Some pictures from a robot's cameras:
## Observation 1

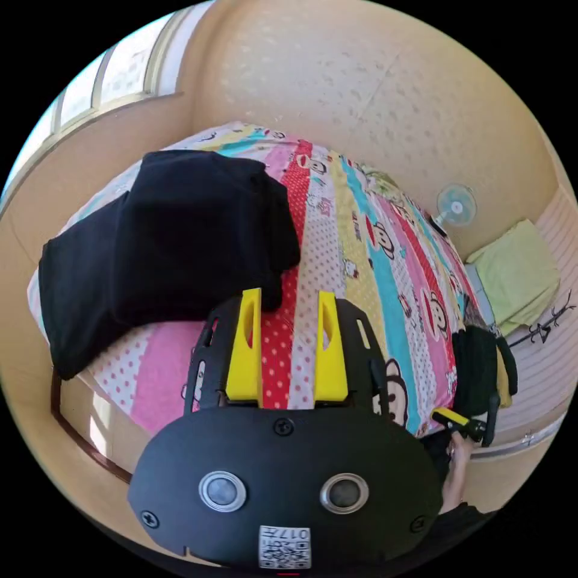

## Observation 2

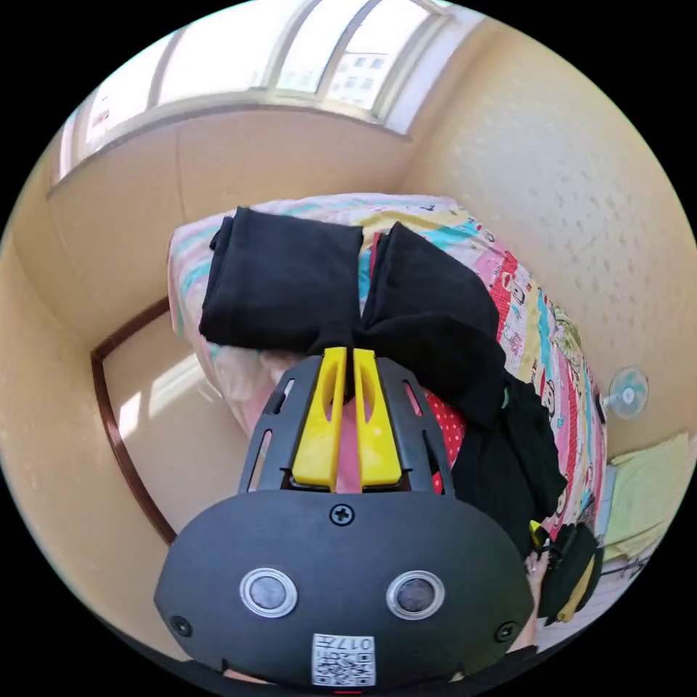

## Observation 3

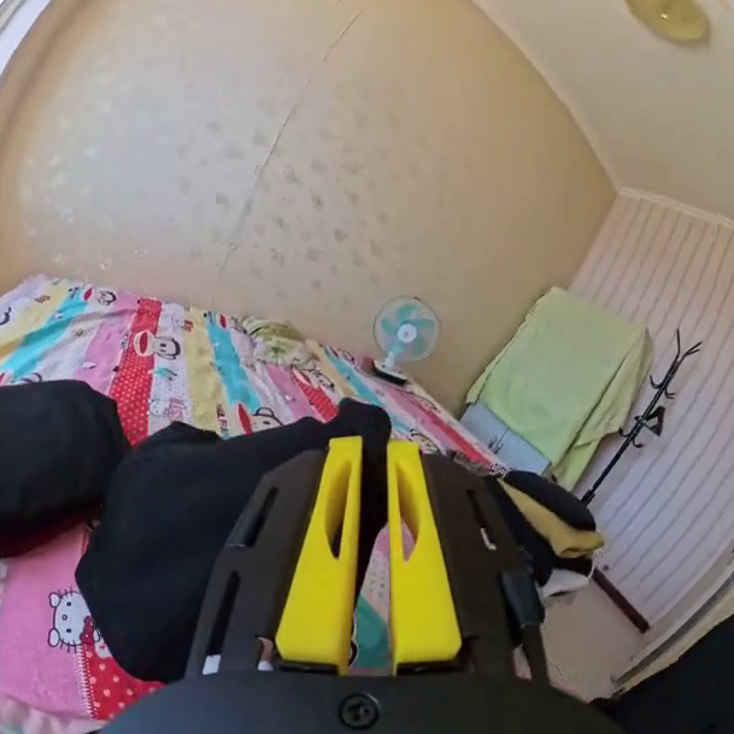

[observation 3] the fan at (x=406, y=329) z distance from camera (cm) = 240
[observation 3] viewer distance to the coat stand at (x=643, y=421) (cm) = 239
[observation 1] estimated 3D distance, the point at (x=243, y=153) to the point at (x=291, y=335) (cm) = 102
